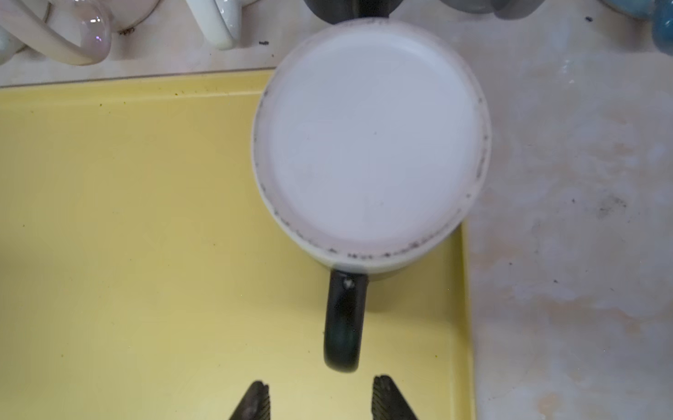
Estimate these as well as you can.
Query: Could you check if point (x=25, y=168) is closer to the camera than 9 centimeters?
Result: No
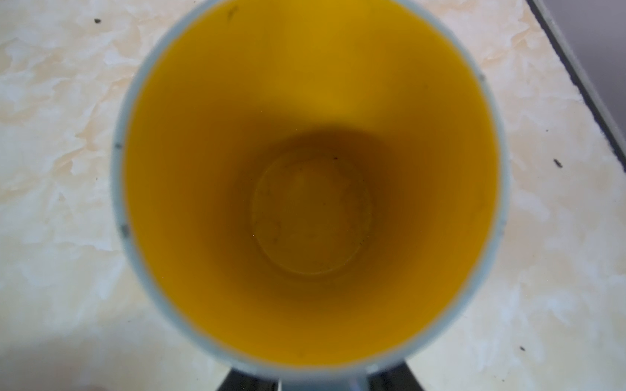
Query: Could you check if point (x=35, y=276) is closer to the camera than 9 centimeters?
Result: No
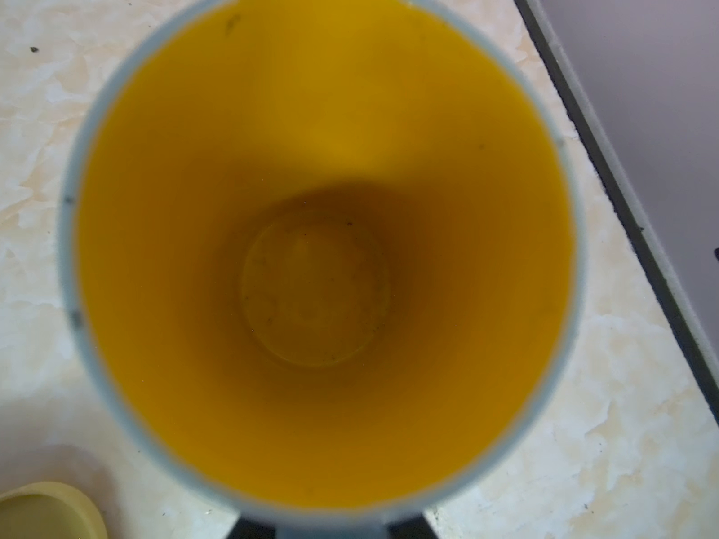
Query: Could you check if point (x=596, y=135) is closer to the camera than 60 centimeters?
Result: Yes
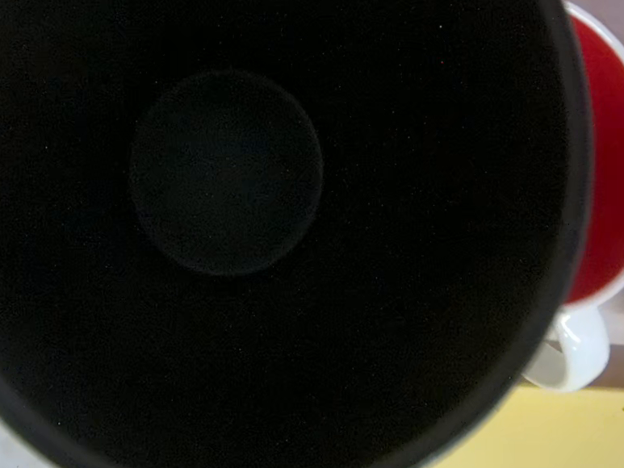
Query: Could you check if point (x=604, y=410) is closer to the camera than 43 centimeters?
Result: Yes
